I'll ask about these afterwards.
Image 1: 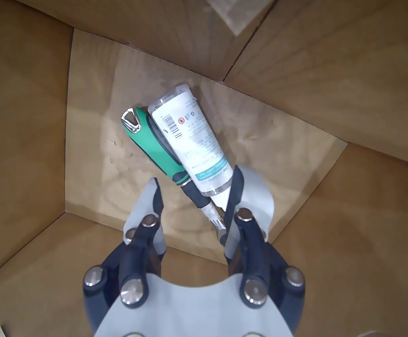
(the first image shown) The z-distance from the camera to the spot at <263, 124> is 6.8 in.
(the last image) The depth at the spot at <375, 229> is 4.7 in.
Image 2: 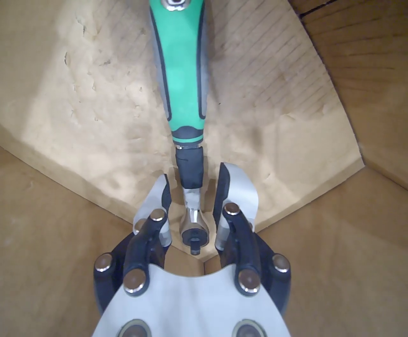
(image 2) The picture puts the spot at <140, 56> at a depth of 4.4 in.
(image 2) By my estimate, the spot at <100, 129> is 5.5 in from the camera.
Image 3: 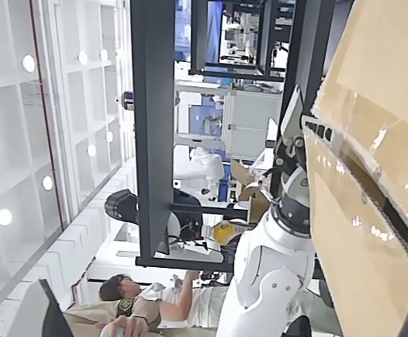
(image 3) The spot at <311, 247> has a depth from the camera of 16.9 in.
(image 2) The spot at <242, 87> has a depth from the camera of 5.0 in.
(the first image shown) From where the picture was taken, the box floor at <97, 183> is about 8.1 in away.
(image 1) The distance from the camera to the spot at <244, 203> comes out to 3.6 in.
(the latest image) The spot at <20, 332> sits 3.5 in from the camera.
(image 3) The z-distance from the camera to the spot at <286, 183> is 16.1 in.
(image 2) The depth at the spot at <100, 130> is 5.6 in.
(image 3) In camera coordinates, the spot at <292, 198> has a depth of 16.2 in.
